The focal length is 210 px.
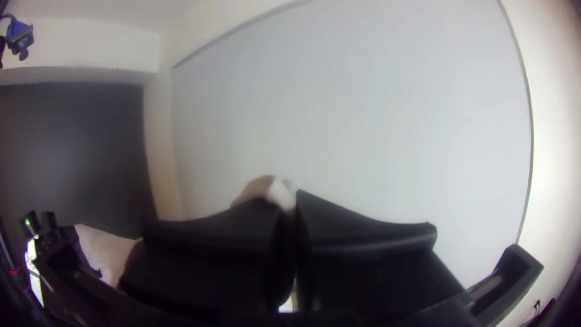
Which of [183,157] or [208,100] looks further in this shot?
[183,157]

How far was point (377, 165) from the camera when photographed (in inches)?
25.57

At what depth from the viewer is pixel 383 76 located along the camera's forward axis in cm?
61.4

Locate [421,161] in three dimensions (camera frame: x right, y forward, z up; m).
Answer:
(0.424, 0.579, -0.075)

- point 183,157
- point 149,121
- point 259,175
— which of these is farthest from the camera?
point 149,121

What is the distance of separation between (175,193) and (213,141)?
24.10 inches

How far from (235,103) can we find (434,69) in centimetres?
81.8

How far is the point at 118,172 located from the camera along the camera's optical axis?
1.294 metres

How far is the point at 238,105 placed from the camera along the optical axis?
0.903 meters

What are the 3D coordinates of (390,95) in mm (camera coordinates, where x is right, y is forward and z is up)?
(322, 610, 141)

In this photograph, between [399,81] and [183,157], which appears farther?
[183,157]

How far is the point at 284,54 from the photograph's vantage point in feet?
2.541

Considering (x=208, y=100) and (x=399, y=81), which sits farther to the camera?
(x=208, y=100)

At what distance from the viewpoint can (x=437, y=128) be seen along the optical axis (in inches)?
21.49

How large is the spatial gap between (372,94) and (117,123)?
1.852 meters

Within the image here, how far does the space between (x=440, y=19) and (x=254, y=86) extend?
0.787 meters

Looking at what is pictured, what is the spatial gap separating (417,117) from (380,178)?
240mm

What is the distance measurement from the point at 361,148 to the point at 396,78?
26.6 centimetres

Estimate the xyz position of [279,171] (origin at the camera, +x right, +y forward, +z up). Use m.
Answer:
(-0.048, 0.828, -0.129)

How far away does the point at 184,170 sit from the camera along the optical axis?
1160mm

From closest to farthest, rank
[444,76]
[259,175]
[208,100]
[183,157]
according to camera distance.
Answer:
[444,76]
[259,175]
[208,100]
[183,157]

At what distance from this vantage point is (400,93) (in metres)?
0.593

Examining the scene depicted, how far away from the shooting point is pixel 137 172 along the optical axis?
4.693 ft
